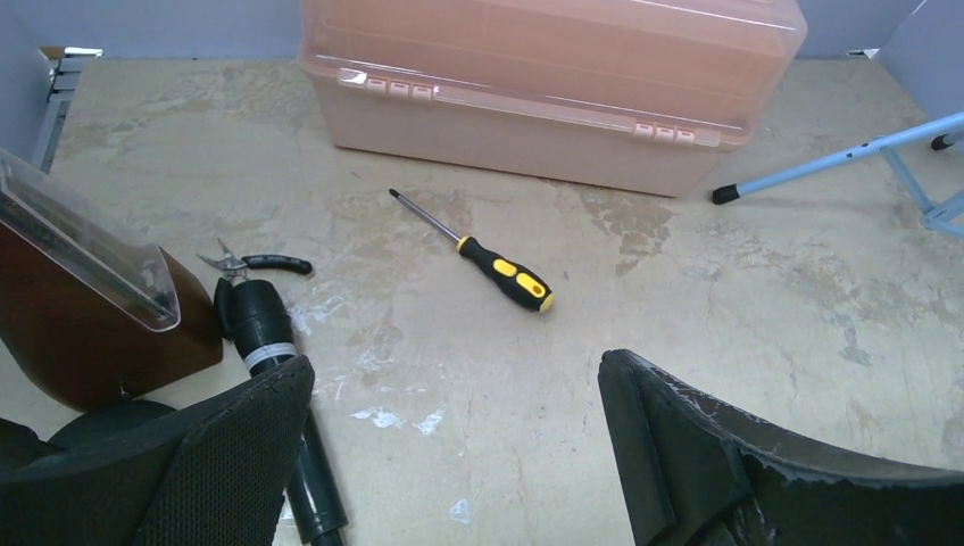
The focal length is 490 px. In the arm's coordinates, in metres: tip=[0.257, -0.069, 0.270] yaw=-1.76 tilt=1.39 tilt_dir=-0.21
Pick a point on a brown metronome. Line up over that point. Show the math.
Brown metronome: at (108, 323)
Spot straight below the gripper: (431, 490)
Offset right in the image ≈ -0.209 m
Offset up in the image ≈ 0.077 m
Image right, in the arm's axes = (cos(yaw), sin(yaw)) = (cos(-1.76), sin(-1.76)) = (-0.188, -0.982)
Image up, in the arm's axes = (-sin(yaw), cos(yaw)) = (0.982, -0.188)
Move = offset right · image right + offset up · image up = -0.209 · (-0.188, -0.982) + 0.077 · (0.982, -0.188) = (0.115, 0.191) m
New position = tip + move = (0.257, -0.069) + (0.115, 0.191) = (0.372, 0.122) m
Length of the move = √(0.115² + 0.191²) = 0.223 m
Lined up before moving (within 0.02 m)? 0.223 ≥ 0.02, so no
